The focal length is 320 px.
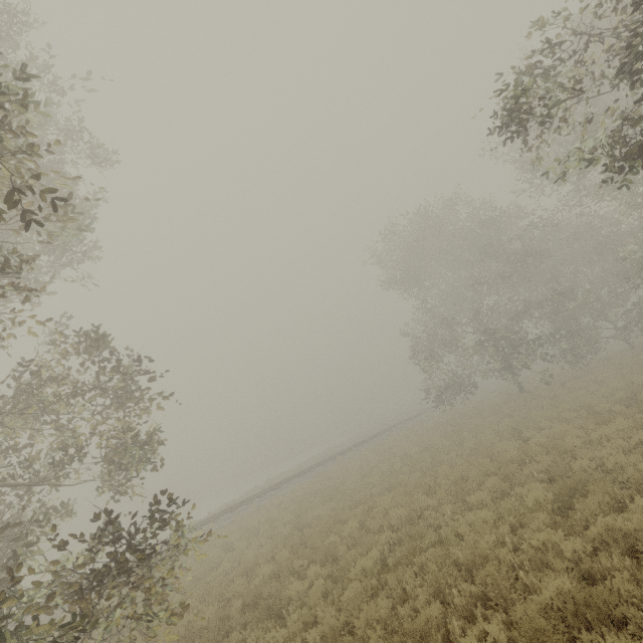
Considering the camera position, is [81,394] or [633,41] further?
[81,394]

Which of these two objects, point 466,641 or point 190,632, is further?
point 190,632

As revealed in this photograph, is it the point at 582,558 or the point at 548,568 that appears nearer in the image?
the point at 582,558

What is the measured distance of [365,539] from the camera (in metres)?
9.60

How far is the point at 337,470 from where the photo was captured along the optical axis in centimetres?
2445

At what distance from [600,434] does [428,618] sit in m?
8.37

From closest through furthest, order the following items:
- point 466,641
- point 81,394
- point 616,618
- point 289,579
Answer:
point 616,618, point 466,641, point 81,394, point 289,579

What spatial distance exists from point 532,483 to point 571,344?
17.2 meters

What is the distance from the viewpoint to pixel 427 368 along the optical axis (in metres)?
23.7

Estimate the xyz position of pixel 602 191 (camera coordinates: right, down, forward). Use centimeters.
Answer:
(1287, -596, 1473)

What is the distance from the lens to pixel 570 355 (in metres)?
22.1

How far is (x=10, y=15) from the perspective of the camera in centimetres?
798

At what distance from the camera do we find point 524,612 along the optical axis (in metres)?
4.75

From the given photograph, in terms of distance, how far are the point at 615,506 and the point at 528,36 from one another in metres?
9.52

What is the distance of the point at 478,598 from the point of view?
567cm

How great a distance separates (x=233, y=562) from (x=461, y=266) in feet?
80.7

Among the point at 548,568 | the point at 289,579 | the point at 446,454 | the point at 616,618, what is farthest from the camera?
the point at 446,454

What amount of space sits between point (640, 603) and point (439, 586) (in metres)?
3.09

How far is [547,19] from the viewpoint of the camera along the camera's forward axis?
6.05m

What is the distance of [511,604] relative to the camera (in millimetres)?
5293

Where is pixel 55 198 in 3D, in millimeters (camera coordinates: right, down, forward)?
(-3175, -1471, 3842)

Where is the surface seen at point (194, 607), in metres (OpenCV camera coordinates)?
(-3.89, 8.74, 9.84)

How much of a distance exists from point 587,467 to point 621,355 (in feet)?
67.4
